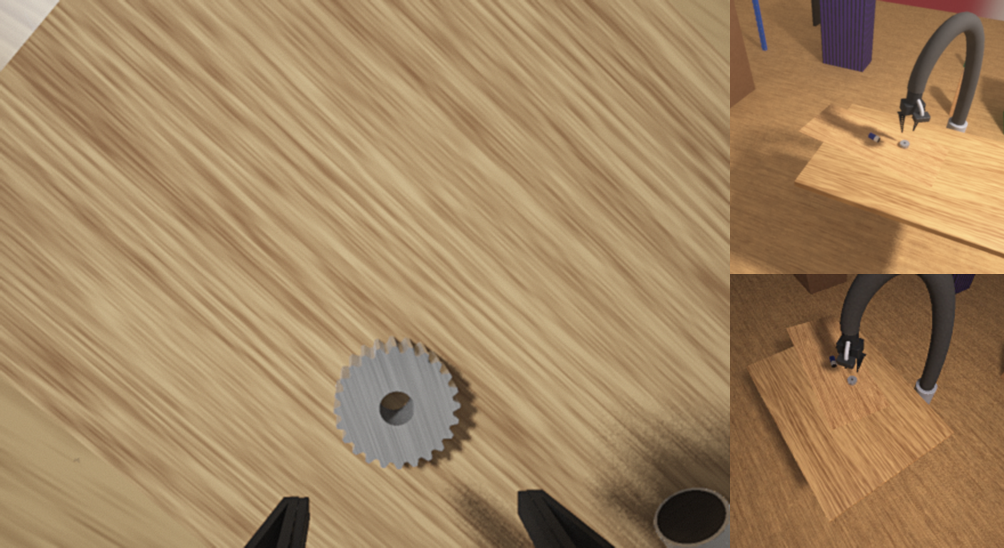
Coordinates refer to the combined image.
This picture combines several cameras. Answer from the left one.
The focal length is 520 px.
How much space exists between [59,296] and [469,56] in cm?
16.7

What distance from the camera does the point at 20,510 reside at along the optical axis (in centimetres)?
19.3

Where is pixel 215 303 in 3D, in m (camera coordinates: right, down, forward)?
(-0.054, 0.011, 0.186)

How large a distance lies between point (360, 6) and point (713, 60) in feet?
0.407

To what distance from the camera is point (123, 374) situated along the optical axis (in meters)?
0.188

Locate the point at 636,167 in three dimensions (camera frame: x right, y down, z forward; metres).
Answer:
(0.096, -0.038, 0.183)

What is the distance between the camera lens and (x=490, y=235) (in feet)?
0.607

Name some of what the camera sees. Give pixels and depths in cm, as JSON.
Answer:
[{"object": "gear", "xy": [405, 423], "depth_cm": 17.6}]

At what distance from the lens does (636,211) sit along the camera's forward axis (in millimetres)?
185

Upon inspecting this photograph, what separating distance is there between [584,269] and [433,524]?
11.0 cm

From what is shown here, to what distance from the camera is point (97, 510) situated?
194 mm

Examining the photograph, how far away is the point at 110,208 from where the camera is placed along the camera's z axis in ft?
0.598

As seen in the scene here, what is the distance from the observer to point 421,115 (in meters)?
0.181

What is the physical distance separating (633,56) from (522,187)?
0.058 m

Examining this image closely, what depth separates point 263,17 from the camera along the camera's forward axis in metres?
0.177
